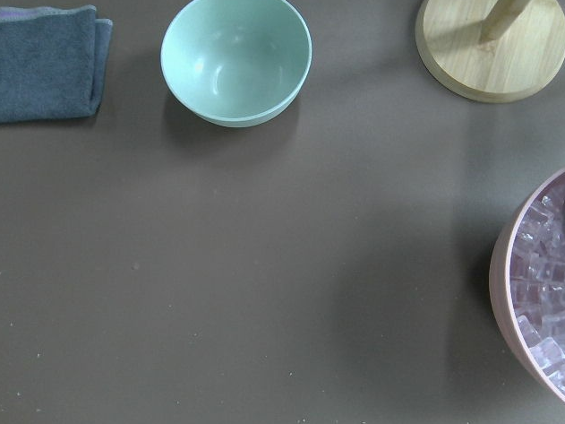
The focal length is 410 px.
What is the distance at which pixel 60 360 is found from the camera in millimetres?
371

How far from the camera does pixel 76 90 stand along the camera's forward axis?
0.410 metres

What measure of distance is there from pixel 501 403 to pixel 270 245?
240 millimetres

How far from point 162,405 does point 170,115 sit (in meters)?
0.272

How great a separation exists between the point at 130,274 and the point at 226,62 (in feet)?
0.744

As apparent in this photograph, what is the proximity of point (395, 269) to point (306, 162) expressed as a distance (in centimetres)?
13.0

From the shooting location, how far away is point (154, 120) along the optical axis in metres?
0.416

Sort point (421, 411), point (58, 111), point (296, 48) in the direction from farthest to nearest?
point (58, 111) → point (296, 48) → point (421, 411)

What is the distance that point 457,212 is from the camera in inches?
15.23

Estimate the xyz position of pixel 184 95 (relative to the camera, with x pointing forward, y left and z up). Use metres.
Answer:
(0.374, 0.089, 0.105)

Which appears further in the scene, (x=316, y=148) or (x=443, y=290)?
(x=316, y=148)

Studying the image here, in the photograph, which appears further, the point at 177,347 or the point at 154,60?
the point at 154,60

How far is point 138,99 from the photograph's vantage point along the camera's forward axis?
0.422 metres

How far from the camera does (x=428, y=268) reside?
37.7 centimetres

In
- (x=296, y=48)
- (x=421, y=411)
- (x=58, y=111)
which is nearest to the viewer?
(x=421, y=411)

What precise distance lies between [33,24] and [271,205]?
0.317 meters

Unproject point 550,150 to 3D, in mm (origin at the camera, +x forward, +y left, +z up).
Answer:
(396, -257, 59)

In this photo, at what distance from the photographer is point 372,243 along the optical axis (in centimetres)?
38.4

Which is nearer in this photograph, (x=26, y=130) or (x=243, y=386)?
(x=243, y=386)

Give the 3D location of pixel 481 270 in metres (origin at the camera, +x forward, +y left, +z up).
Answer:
(0.375, -0.180, -0.053)

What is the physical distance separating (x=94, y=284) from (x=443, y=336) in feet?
1.048

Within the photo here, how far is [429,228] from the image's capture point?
385 millimetres

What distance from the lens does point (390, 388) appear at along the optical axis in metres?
0.357
